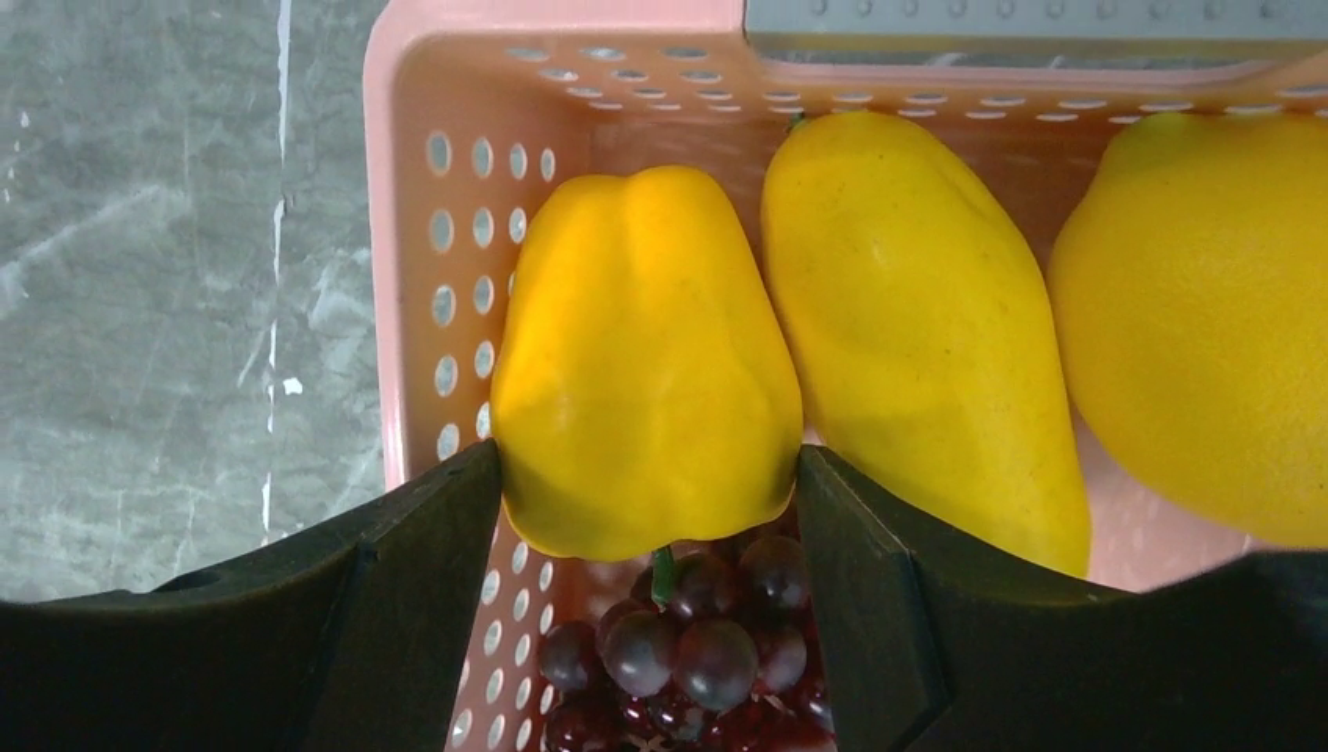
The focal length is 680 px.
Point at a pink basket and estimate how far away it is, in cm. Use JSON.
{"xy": [528, 93], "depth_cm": 15.1}
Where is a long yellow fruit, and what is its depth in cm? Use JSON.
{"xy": [901, 267], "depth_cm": 13.0}
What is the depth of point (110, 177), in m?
0.229
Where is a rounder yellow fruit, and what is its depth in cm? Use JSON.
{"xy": [1187, 281], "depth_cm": 12.0}
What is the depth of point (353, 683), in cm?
8.0
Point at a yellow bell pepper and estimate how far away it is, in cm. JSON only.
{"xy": [642, 400], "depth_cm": 13.7}
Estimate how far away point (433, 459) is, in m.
0.141
